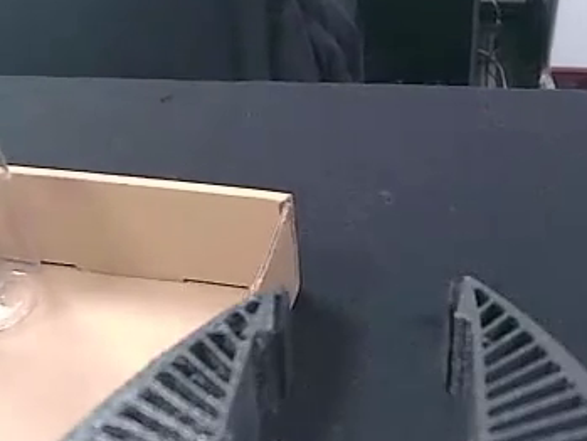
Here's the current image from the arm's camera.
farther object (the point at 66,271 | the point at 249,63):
the point at 249,63
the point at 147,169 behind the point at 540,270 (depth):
0.08 meters
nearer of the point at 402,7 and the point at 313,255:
the point at 313,255
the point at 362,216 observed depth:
0.34 meters
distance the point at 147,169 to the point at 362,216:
0.11 meters
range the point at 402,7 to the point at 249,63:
0.86 meters
